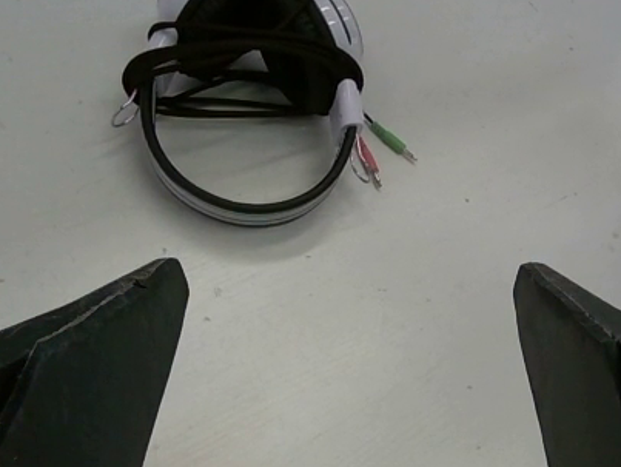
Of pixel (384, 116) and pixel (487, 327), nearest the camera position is pixel (487, 327).
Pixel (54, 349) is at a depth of 9.6 cm.
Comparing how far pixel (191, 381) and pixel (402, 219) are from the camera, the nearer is pixel (191, 381).
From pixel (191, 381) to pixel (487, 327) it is 20.3 cm.
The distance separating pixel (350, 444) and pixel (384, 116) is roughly 27.0 cm.
